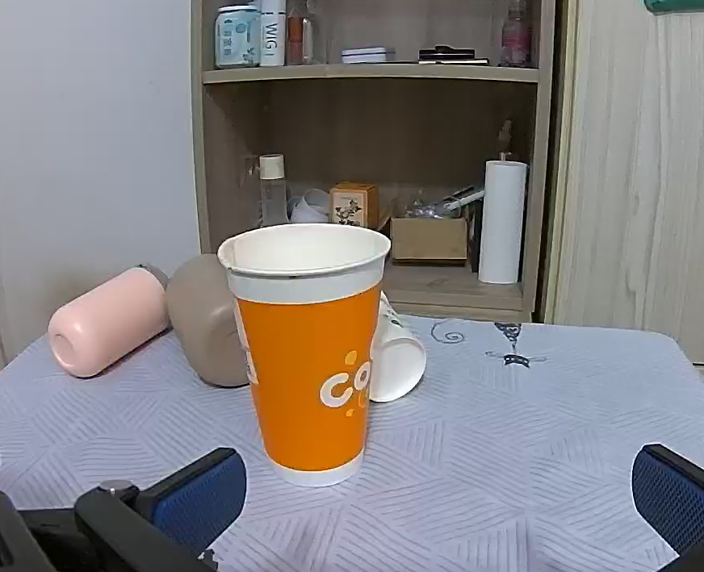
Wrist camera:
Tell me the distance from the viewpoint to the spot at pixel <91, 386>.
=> 434 mm.
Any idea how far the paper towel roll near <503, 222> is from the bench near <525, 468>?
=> 543 mm.
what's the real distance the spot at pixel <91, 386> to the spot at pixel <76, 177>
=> 1026 mm.
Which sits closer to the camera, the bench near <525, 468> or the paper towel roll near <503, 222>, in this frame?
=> The bench.
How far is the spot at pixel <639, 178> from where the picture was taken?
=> 652 mm.
